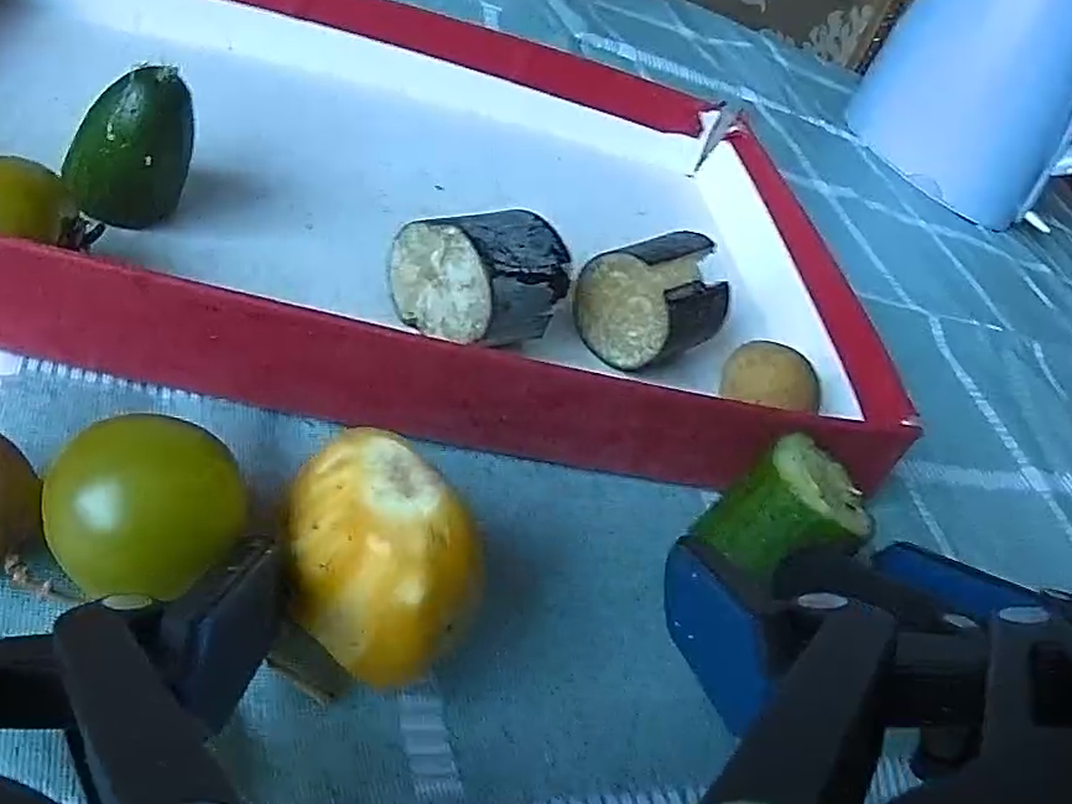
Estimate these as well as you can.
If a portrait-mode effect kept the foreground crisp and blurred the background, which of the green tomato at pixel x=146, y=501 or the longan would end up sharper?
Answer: The green tomato.
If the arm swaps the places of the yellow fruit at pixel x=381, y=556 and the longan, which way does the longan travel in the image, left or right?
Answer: Left.
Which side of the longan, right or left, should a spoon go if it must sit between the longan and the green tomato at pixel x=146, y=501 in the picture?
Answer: Left.
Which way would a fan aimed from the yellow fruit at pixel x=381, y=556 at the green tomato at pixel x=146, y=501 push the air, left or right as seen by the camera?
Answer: Left.
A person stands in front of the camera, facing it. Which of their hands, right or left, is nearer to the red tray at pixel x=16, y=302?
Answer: Right.
